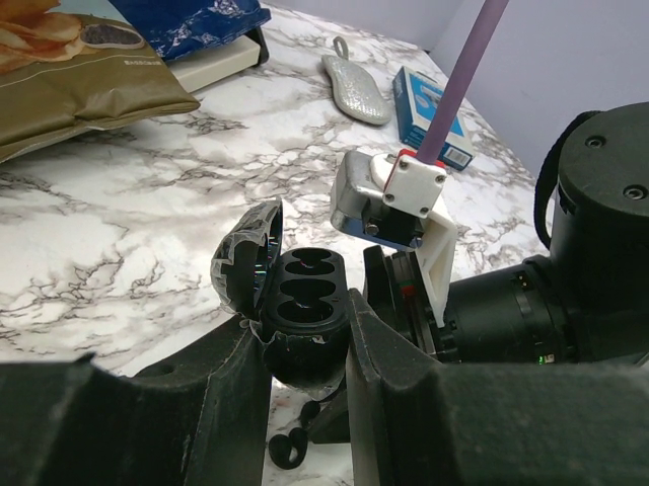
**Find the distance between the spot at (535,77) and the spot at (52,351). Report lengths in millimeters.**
850 millimeters

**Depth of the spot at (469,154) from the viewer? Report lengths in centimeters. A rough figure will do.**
58 centimeters

